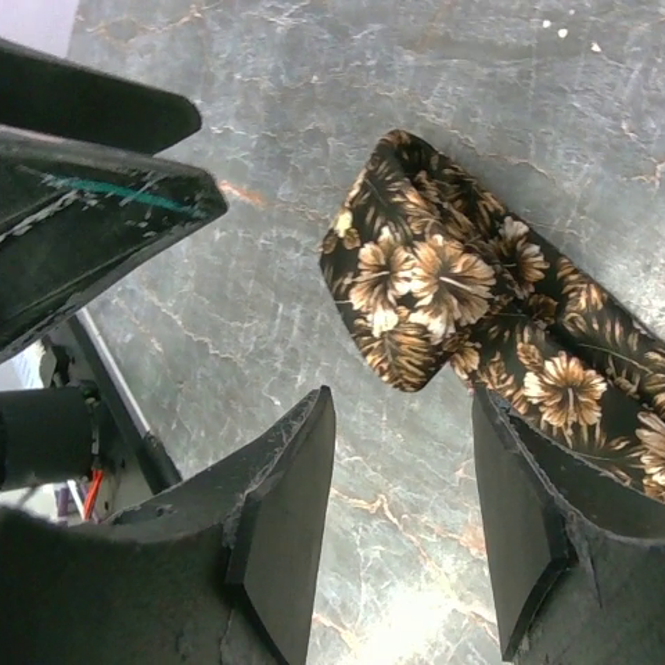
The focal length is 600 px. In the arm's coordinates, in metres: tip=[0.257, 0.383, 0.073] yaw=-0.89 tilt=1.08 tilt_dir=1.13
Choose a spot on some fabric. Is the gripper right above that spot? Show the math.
Fabric: pixel (457, 291)
Spot straight below the gripper: (528, 388)
Gap right in the image ≈ 0.005 m (as if seen from straight overhead; perspective puts the point's pixel left of the landing spot)
Gap up in the image ≈ 0.028 m
Image right, in the arm's axes = (cos(yaw), sin(yaw)) = (cos(-0.89), sin(-0.89)) = (0.629, -0.777)
Image up, in the arm's axes = (-sin(yaw), cos(yaw)) = (0.777, 0.629)
Move = gap right × image right + gap up × image up = 0.005 × (0.629, -0.777) + 0.028 × (0.777, 0.629) = (0.025, 0.014) m
Target = tip + move = (0.257, 0.383) + (0.025, 0.014) = (0.282, 0.397) m
Length of the move = √(0.025² + 0.014²) = 0.029 m
Lined up (within 0.02 m)? 0.029 ≥ 0.02, so no
